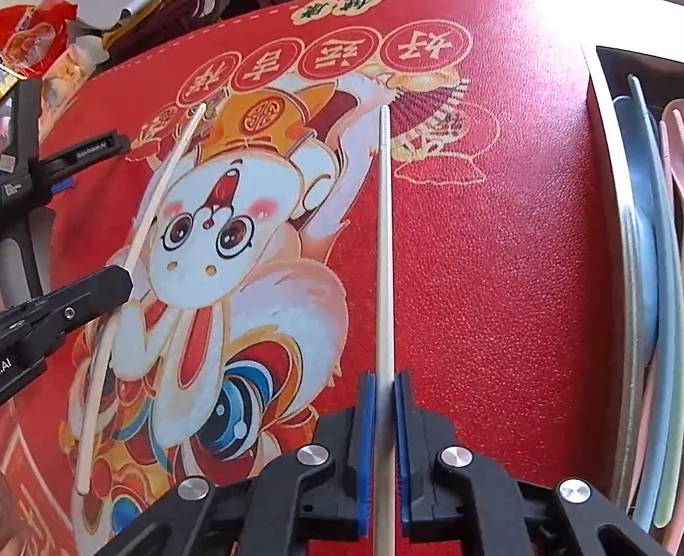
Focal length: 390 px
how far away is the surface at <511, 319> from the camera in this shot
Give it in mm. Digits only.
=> 157
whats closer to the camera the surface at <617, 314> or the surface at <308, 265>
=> surface at <617, 314>
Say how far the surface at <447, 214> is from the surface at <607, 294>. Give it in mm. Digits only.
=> 89
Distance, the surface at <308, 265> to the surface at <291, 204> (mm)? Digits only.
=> 45
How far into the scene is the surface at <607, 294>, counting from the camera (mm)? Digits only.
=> 145
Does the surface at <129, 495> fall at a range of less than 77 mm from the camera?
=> no
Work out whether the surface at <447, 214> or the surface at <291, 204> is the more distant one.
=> surface at <291, 204>
